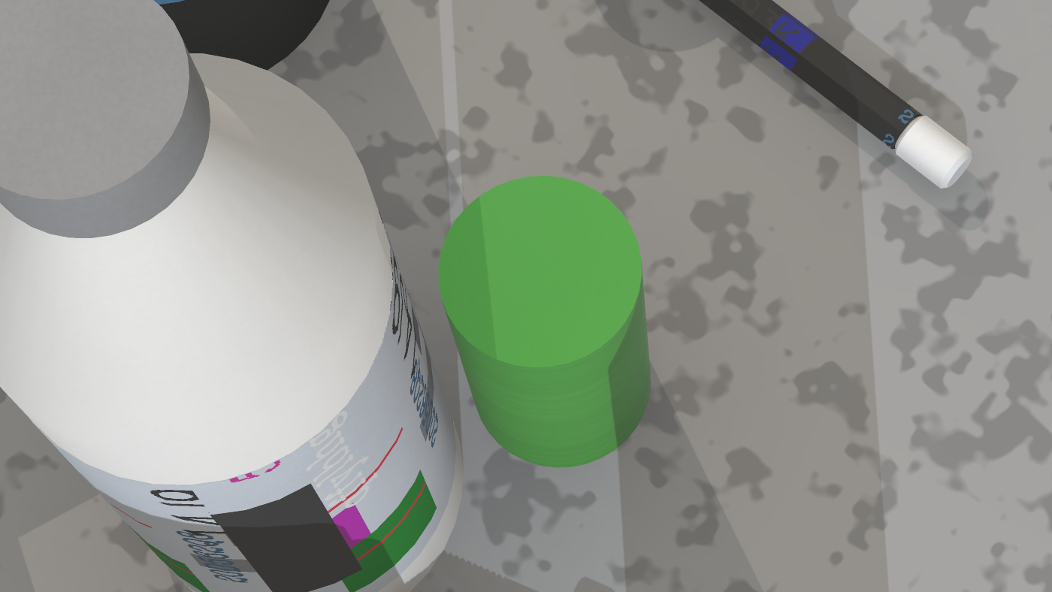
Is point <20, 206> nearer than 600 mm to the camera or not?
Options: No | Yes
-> Yes
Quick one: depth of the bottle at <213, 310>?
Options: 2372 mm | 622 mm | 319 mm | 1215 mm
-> 319 mm
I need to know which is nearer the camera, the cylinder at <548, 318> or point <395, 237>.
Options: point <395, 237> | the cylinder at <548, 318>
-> the cylinder at <548, 318>
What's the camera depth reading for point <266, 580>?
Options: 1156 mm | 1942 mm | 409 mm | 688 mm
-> 409 mm
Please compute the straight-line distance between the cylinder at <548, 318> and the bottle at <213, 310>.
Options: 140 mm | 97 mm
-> 97 mm
